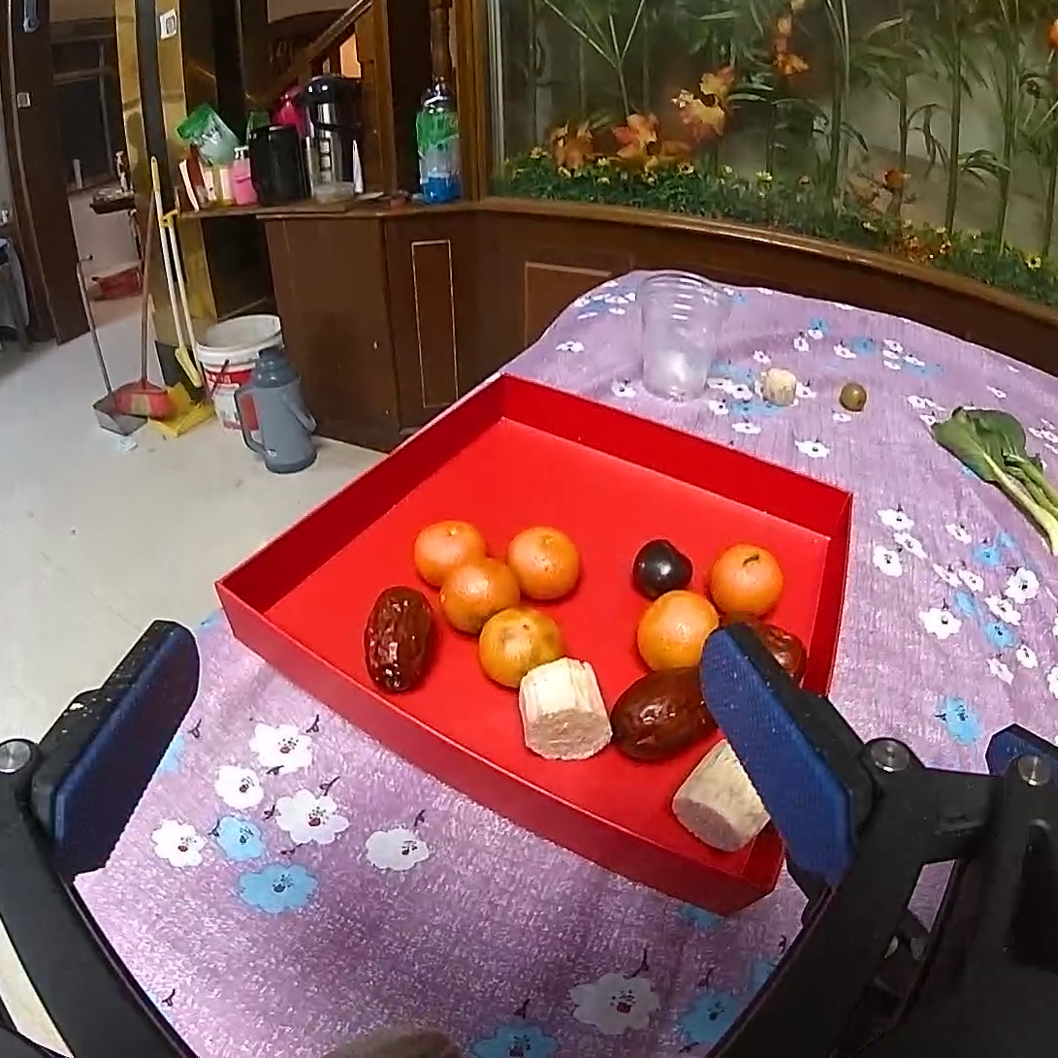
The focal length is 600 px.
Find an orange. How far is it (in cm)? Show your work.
Pixel: (547, 565)
Edge pixels: (528, 529), (562, 596)
Span in the image = √((562 − 528)² + (596 − 529)²) = 75 px
True span ≈ 3.4 cm
Depth = focal length × true span / span in the image = 600 × 3.4 / 75 = 27.2 cm
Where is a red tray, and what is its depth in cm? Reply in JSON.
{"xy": [520, 456], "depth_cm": 36.2}
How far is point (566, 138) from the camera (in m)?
1.317
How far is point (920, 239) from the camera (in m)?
0.990
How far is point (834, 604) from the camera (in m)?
0.223
